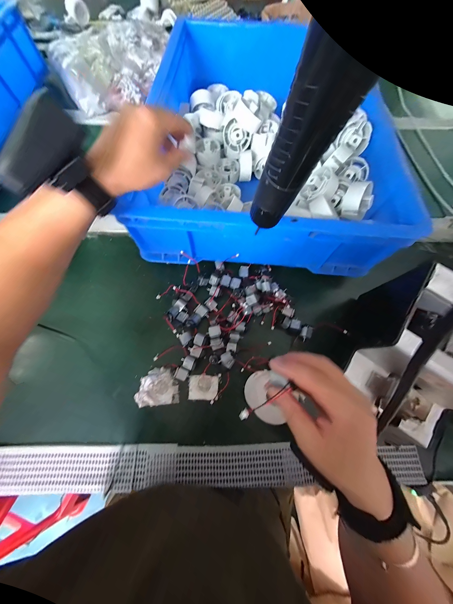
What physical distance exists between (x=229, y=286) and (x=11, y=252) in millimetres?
269

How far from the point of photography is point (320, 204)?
11.59 inches

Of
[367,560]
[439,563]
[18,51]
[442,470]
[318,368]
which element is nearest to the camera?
[318,368]

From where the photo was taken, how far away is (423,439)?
245 mm

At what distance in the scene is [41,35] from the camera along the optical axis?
669mm

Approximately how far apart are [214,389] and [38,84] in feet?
3.042

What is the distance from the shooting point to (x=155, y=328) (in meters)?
0.370

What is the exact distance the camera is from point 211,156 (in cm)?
42.9

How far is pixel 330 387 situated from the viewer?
15.2 centimetres

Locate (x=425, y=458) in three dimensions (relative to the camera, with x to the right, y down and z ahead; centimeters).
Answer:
(29.6, 23.2, 30.0)

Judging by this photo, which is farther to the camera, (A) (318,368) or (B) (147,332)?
(B) (147,332)

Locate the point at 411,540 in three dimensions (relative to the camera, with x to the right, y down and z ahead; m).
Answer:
(0.162, 0.209, 0.177)

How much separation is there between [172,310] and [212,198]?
0.229m

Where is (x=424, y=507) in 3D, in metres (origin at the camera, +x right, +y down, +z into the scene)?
(0.574, 0.594, 0.585)

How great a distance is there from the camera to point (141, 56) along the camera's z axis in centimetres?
55.5

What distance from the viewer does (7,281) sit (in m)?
0.175

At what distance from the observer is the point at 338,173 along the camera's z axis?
0.342m

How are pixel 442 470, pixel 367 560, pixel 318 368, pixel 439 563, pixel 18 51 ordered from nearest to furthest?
pixel 318 368, pixel 367 560, pixel 442 470, pixel 18 51, pixel 439 563

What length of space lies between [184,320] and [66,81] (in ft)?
2.416

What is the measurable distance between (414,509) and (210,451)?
0.777m

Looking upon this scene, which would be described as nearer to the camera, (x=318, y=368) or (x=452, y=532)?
(x=318, y=368)

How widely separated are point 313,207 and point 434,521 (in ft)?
3.013
